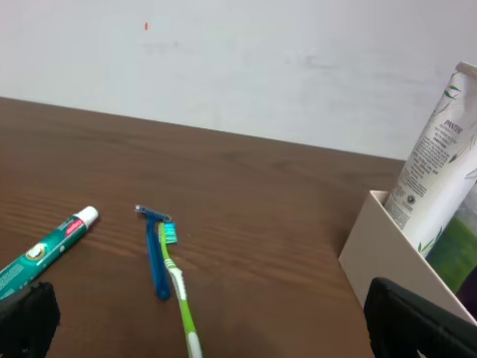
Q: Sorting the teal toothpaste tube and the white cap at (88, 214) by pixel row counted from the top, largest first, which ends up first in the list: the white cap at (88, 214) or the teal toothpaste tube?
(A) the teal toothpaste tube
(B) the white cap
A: (A) the teal toothpaste tube
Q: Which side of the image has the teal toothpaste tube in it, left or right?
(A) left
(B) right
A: (A) left
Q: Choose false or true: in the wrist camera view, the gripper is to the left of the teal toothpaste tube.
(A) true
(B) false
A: (B) false
